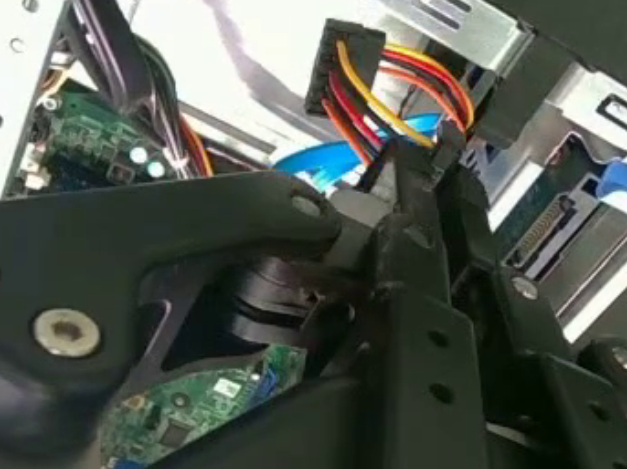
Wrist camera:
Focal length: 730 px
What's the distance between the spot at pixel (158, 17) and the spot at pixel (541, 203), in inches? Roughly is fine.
8
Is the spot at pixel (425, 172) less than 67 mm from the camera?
no
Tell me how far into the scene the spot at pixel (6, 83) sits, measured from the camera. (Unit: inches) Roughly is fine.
7
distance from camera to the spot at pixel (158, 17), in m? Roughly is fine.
0.32
